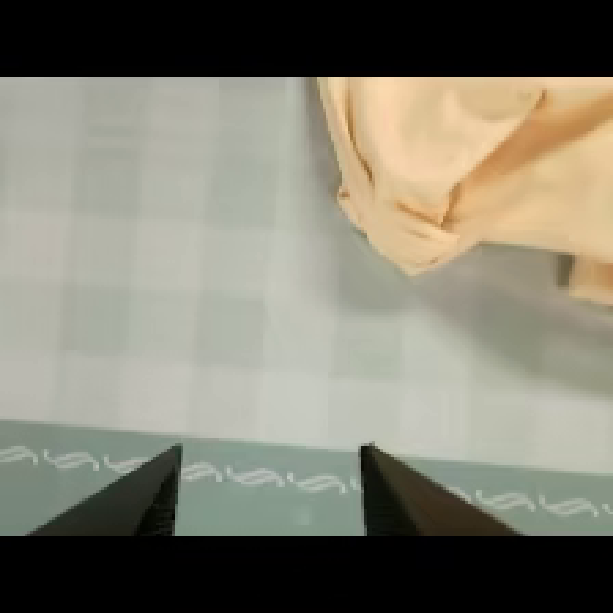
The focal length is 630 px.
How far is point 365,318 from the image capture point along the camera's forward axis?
35.9cm

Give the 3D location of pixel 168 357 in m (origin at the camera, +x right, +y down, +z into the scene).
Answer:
(-0.056, 0.009, 0.359)

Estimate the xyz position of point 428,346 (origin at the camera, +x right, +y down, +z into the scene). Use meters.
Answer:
(0.092, 0.003, 0.358)

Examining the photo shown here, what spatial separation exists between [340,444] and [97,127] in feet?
0.760

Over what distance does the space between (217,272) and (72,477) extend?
0.143m

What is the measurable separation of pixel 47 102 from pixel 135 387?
0.174m

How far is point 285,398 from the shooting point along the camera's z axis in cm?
35.7

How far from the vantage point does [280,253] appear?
360mm

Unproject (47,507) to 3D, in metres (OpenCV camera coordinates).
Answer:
(-0.123, 0.095, 0.355)

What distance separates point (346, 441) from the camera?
0.356 m

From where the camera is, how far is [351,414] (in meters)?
0.357

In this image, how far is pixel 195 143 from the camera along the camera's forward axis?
36.5 centimetres

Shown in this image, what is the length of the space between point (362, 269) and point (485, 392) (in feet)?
0.325

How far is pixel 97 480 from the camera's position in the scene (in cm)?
35.6

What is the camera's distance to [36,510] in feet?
1.165

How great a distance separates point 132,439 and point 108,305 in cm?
7.8

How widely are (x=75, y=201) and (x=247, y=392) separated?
14.8 centimetres

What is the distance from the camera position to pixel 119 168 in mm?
364
